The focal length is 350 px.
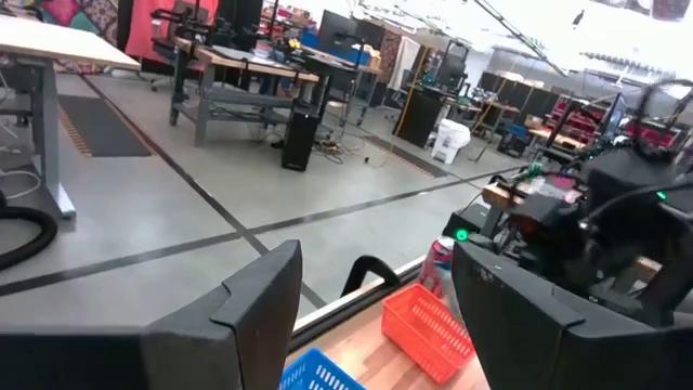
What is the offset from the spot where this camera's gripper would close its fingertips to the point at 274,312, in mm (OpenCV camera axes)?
(-27, 6, -32)

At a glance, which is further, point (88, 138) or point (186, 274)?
point (88, 138)

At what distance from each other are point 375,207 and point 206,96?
6.266ft

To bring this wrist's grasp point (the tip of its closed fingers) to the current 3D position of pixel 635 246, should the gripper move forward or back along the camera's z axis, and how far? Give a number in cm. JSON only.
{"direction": "forward", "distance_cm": 21.9}

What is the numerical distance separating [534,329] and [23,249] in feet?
7.092

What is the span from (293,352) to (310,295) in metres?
1.501

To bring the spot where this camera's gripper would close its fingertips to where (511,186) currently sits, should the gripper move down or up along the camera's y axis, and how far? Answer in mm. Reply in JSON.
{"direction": "up", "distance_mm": 77}

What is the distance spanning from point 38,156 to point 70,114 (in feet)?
3.805

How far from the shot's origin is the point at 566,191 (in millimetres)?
1903

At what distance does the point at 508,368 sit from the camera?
0.077 m

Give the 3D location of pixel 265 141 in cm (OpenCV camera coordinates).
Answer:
(-96.9, -66.0, 410.2)

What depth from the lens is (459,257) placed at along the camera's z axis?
0.329 ft

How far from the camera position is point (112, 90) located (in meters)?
4.111

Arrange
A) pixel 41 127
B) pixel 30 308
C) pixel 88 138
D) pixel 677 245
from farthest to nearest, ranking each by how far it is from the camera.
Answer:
1. pixel 88 138
2. pixel 41 127
3. pixel 30 308
4. pixel 677 245

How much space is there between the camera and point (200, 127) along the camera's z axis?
338.0 cm

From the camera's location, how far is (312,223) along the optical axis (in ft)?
8.890

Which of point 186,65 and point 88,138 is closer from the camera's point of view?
point 88,138

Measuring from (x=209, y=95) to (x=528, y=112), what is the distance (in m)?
4.521

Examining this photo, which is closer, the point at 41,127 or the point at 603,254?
the point at 603,254

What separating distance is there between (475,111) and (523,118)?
71.7 centimetres

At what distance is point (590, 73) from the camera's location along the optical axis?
188.72 inches

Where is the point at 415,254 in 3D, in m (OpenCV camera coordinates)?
(0.521, 0.440, 2.751)

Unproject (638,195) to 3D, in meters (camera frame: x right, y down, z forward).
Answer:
(0.254, -0.002, 0.304)

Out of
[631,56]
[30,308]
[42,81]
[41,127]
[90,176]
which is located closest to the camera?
[30,308]

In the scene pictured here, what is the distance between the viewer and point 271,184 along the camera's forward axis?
3.114 m

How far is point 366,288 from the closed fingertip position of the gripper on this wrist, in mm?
579

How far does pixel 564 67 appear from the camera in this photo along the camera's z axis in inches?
194.10
